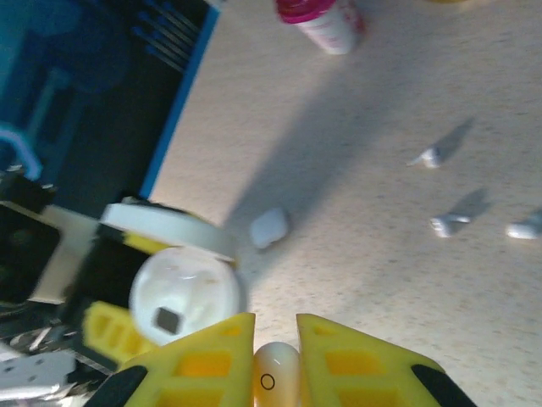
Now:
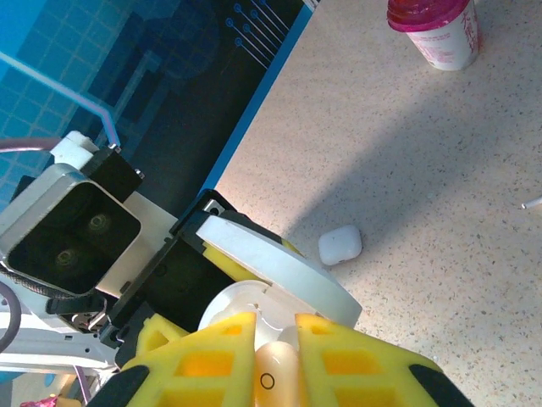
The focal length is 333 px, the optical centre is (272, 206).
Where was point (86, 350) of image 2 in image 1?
[29, 380]
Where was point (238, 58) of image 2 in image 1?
[152, 66]
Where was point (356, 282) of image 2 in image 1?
[287, 259]
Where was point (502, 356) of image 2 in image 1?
[410, 294]
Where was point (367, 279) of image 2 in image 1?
[297, 254]
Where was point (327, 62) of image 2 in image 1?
[237, 59]
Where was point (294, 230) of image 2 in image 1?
[228, 222]
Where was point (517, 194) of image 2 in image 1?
[405, 154]
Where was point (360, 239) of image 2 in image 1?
[286, 219]
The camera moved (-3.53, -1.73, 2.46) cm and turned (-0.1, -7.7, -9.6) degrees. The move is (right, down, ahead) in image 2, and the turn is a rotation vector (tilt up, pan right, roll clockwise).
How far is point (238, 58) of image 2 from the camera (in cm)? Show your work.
In image 1: (152, 66)
Lens distortion: small
Without the rotation = (152, 66) rotated by (0.1, 7.7, 9.6) degrees = (224, 56)
Disparity in x = 224 − 238 = -14 px
Pixels from centre = 224 − 272 = -48 px
Depth = (focal length × move right − pixels from centre × move ahead) ÷ disparity = (333 × (-3.53) − (-48) × 2.46) ÷ (-14) = (-1175.49 − (-118.08)) ÷ (-14) = -1057.41 ÷ (-14) = 75.5 cm
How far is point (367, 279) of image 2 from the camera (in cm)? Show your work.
In image 1: (297, 254)
Lens distortion: small
Without the rotation = (297, 254) rotated by (0.1, 7.7, 9.6) degrees = (334, 262)
Disparity in x = 334 − 367 = -33 px
Pixels from centre = 334 − 272 = 62 px
Depth = (focal length × move right − pixels from centre × move ahead) ÷ disparity = (333 × (-3.53) − 62 × 2.46) ÷ (-33) = (-1175.49 − 152.52) ÷ (-33) = -1328.01 ÷ (-33) = 40.2 cm
